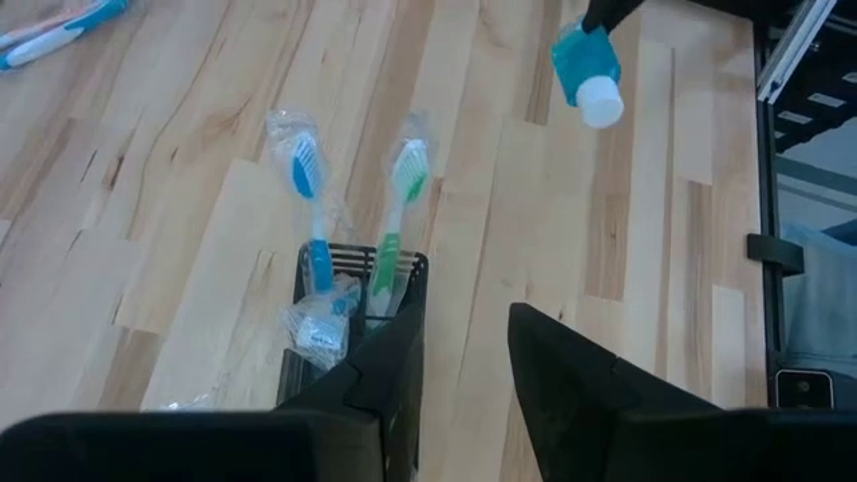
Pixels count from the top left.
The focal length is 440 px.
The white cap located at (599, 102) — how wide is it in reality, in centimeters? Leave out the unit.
2.2

